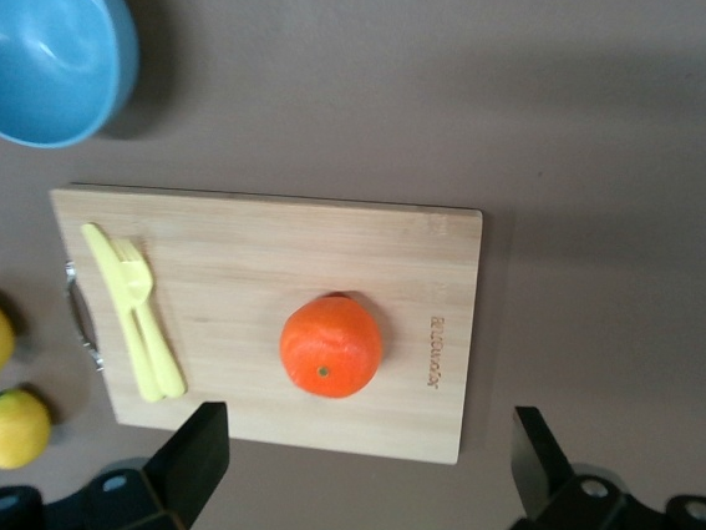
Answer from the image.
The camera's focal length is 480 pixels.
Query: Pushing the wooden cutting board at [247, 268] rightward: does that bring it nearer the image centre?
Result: Yes.
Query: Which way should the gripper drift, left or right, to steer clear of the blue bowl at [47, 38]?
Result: Right.
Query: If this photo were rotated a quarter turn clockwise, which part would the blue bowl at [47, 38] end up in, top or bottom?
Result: Top.
